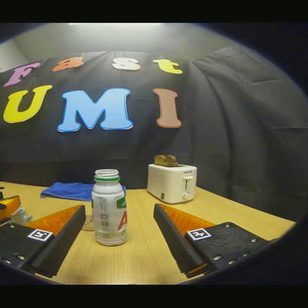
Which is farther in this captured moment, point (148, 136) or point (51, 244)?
point (148, 136)

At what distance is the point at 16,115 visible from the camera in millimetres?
462

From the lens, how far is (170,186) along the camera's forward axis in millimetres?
423

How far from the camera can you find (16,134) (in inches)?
18.45

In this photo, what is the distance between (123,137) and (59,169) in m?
0.344

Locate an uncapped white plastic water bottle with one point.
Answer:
(109,209)

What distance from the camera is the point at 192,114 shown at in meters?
0.733

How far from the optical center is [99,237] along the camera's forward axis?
7.19 inches

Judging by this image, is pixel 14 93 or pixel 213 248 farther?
pixel 14 93

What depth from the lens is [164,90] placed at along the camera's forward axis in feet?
2.307

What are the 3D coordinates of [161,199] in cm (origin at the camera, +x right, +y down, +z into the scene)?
(3.0, 16.9, 45.2)

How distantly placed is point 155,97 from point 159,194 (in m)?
0.531

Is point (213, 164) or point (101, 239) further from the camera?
point (213, 164)

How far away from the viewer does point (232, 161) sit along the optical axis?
77.2 cm

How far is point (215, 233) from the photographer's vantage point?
7.6 cm

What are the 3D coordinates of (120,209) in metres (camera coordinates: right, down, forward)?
(-0.046, 0.094, 0.190)

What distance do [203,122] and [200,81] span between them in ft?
1.118

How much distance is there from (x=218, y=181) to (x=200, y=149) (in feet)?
0.781
